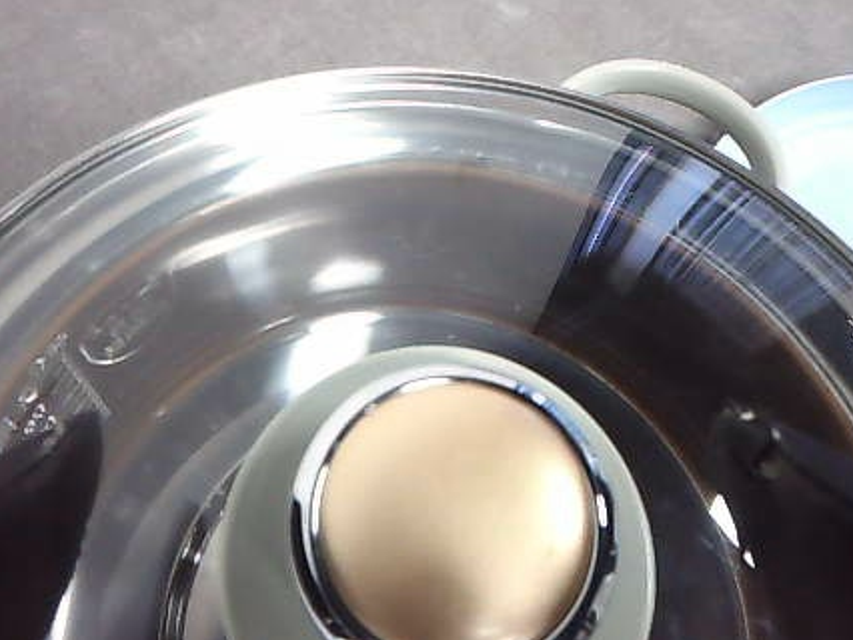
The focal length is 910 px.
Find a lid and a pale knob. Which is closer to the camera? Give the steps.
Lid: at (287, 231), depth ≈ 23.2 cm
Pale knob: at (457, 503), depth ≈ 13.0 cm
Comparison: 13.0 < 23.2
Answer: pale knob
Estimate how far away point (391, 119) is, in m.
0.230
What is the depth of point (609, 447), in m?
0.162
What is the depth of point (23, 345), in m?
0.201
